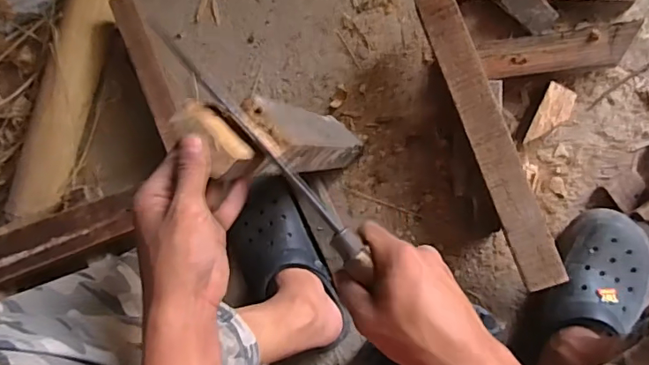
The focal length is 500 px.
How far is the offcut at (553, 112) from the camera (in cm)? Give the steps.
Edges: (555, 81), (525, 144)
True size ~ 9.6 cm
Size in pixels = sqrt((555 - 525)**2 + (144 - 81)**2) = 70 px
Depth = focal length * true size / size in pixels = 500 * 9.6 / 70 = 68.6 cm
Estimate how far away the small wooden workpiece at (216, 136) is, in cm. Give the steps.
Edges: (183, 105), (243, 174)
True size ~ 7.0 cm
Size in pixels = sqrt((243 - 183)**2 + (174 - 105)**2) = 91 px
Depth = focal length * true size / size in pixels = 500 * 7.0 / 91 = 38.5 cm
